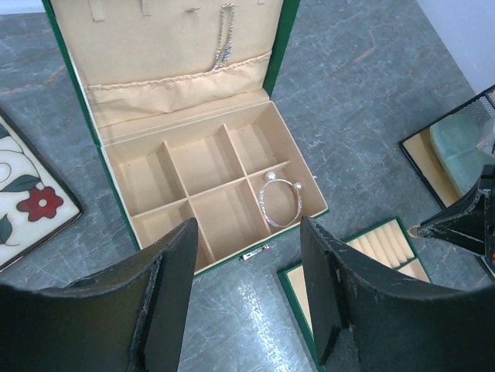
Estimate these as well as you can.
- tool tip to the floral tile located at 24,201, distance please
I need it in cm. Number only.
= 30.1
